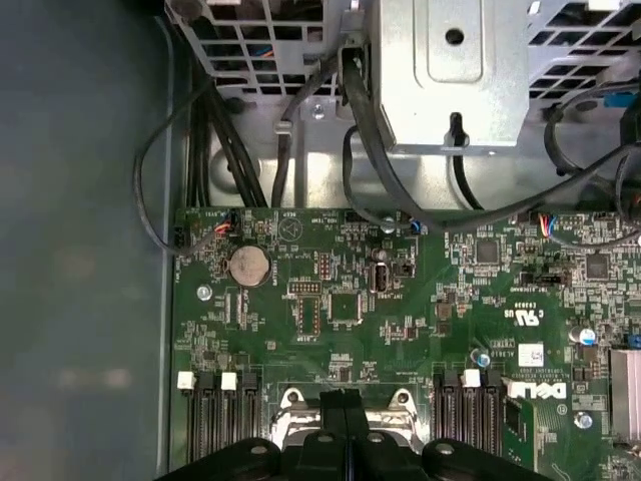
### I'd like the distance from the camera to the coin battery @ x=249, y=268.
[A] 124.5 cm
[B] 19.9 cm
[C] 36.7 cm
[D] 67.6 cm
[B]

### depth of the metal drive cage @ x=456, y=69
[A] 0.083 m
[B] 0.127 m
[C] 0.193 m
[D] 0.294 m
[B]

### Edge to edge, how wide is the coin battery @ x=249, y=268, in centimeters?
2.0 cm

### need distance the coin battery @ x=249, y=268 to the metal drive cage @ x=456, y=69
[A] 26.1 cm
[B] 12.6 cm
[B]

